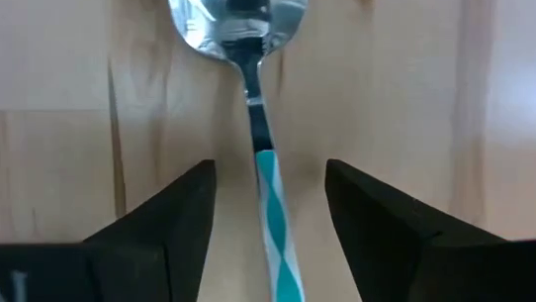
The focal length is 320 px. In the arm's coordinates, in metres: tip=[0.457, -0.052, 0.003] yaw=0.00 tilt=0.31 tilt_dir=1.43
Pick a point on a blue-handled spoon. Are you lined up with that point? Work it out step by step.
Blue-handled spoon: pixel (251, 94)
Where the gripper would land: (278, 175)
Error right in the picture ≈ -0.009 m
Error up in the picture ≈ 0.027 m
Picture right, in the arm's axes = (cos(yaw), sin(yaw)) = (cos(0.00), sin(0.00)) = (1.000, 0.000)
Picture up, in the arm's axes = (-sin(yaw), cos(yaw)) = (0.000, 1.000)
Move = error right · picture right + error up · picture up = -0.009 · (1.000, 0.000) + 0.027 · (0.000, 1.000) = (-0.009, 0.027) m
New position = tip + move = (0.457, -0.052) + (-0.009, 0.027) = (0.448, -0.025) m
Distance to move = √((-0.009)² + 0.027²) = 0.028 m
Lined up (within 0.02 m)? 0.028 ≥ 0.02, so no
